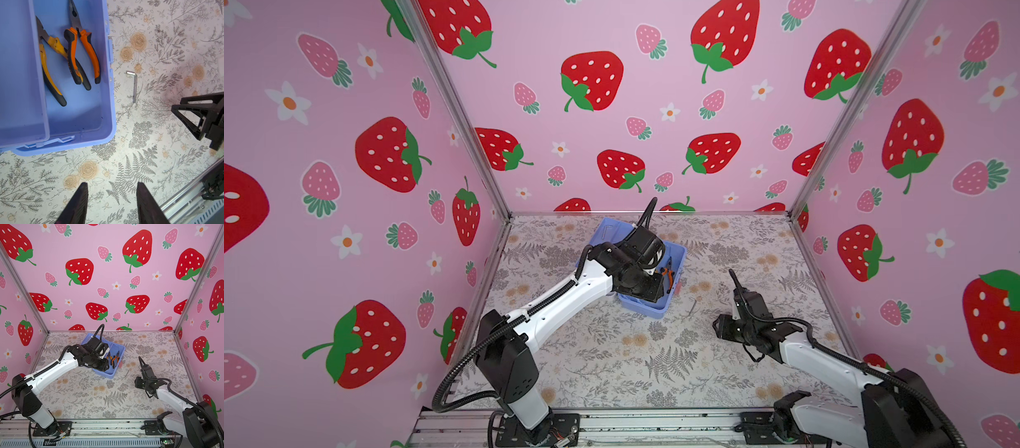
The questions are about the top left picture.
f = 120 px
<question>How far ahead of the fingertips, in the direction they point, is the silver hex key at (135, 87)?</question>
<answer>22.4 cm more.</answer>
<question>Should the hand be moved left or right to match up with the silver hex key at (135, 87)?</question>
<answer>right</answer>
